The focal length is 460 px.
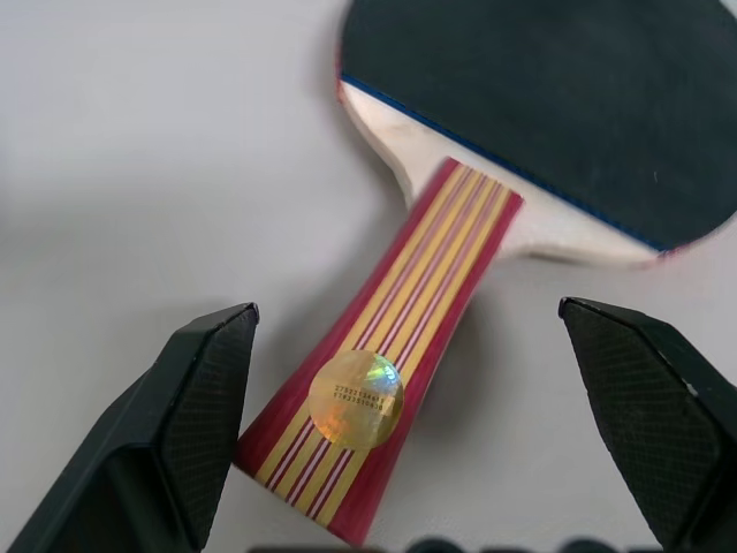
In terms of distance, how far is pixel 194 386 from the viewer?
0.220 ft

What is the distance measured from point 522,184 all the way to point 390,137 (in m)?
0.046

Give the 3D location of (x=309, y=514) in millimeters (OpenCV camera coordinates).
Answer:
(-11, 45, 86)

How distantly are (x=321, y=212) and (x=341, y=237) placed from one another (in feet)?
0.036

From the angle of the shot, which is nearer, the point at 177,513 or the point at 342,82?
the point at 177,513

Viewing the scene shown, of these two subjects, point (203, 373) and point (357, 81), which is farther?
point (357, 81)

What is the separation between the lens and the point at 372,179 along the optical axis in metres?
0.151

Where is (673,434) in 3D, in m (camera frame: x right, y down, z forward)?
(0.046, 0.024, 0.067)

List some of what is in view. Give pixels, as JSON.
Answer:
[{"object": "table tennis paddle", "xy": [541, 128]}]

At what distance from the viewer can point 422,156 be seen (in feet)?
0.483

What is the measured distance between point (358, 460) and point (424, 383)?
0.078 feet

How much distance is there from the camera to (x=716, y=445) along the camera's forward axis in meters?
0.060

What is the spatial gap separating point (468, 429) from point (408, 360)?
1.16 inches

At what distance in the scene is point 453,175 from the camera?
0.435ft

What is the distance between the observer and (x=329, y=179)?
150mm

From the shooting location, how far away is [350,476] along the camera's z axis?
9.1 centimetres

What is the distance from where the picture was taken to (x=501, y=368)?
5.00 inches
